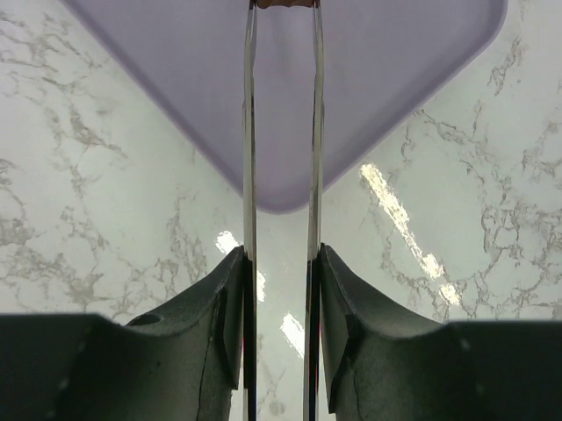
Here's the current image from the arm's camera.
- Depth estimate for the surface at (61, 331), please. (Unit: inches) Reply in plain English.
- The distance from the camera to the surface at (61, 331) is 1.3 in.
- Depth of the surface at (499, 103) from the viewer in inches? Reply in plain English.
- From the viewpoint of this photo, the surface at (499, 103) is 9.5 in away.
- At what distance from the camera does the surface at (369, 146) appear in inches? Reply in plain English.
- Seen from the camera, the surface at (369, 146) lies at a depth of 9.7 in.
